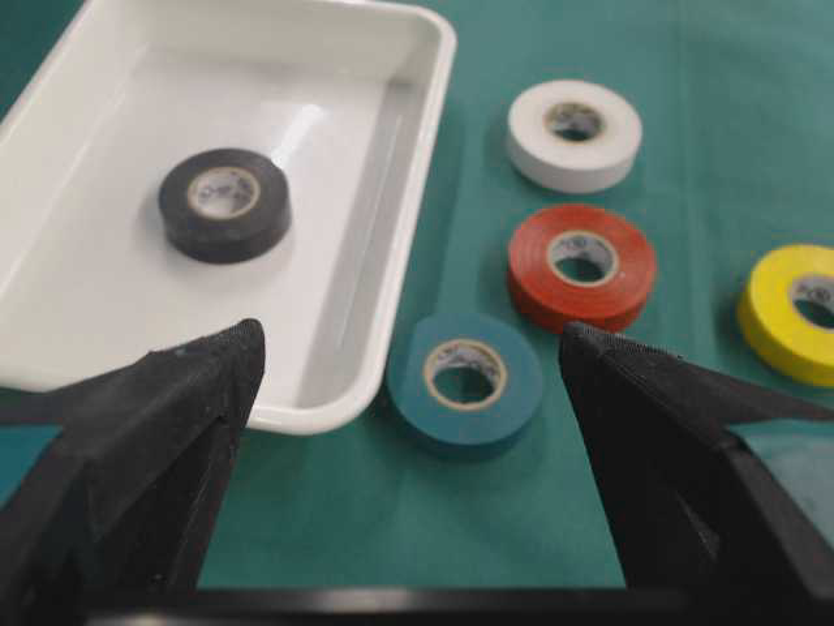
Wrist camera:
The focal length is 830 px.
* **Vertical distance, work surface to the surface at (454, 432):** 20 mm
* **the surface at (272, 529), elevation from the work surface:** 0 mm
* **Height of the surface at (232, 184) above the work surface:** 16 mm
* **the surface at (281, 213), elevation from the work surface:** 19 mm
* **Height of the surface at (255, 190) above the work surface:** 24 mm
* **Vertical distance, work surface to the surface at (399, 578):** 0 mm
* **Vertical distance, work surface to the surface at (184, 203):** 25 mm
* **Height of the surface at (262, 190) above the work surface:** 24 mm
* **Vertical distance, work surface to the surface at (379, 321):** 40 mm
